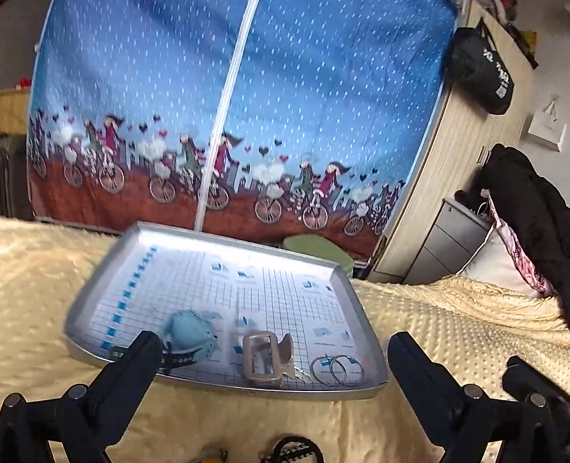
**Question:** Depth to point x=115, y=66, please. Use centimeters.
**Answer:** Depth: 60.4 centimeters.

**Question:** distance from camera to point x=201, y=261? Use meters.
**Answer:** It's 0.393 meters away.

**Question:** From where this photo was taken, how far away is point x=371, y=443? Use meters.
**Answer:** Approximately 0.211 meters.

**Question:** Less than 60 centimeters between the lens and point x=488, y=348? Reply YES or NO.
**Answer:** YES

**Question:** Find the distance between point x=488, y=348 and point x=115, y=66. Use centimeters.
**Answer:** Just about 118.4 centimeters.

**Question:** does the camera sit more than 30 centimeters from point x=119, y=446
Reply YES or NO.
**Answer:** NO

